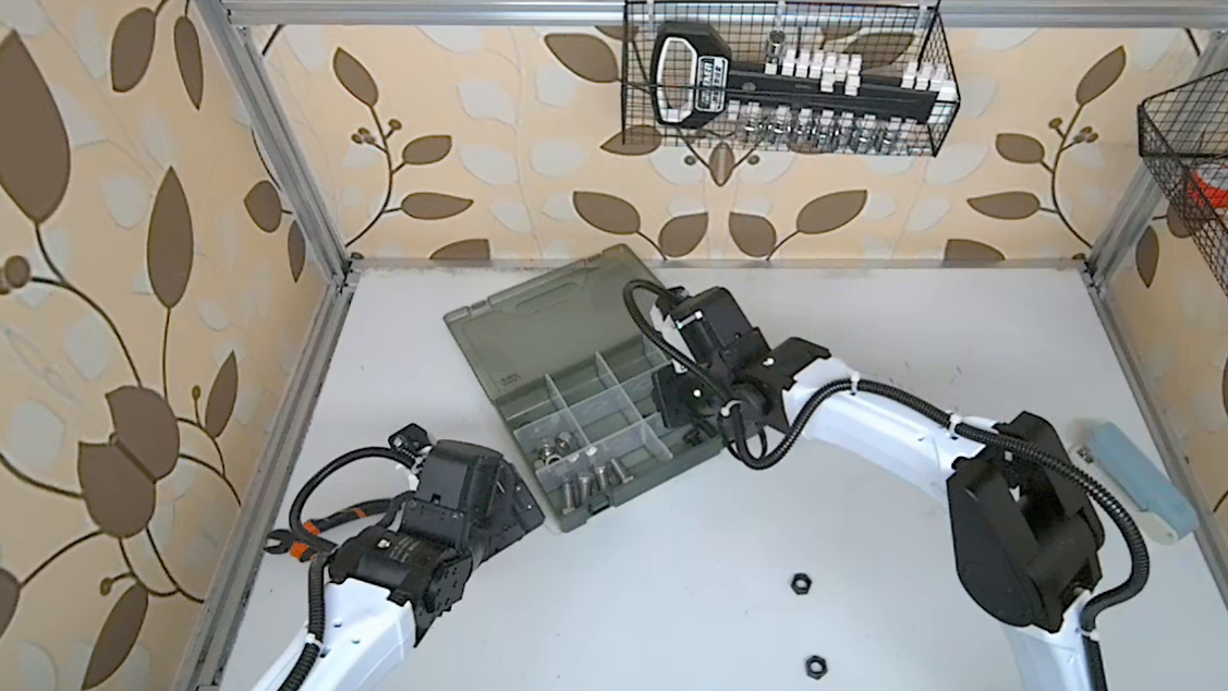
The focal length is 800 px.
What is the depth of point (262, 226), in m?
1.068
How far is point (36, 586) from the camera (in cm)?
69.3
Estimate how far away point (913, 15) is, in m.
0.922
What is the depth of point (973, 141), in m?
1.078
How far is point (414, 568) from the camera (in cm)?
57.3
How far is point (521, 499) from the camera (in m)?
0.790
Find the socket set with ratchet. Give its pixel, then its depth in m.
(779, 99), 0.861 m
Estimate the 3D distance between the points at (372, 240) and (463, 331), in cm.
23.9
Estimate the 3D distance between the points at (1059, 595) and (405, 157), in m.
0.958
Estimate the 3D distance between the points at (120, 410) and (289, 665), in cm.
44.3
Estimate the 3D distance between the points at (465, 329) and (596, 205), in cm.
26.2
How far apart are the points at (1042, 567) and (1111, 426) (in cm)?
51.4
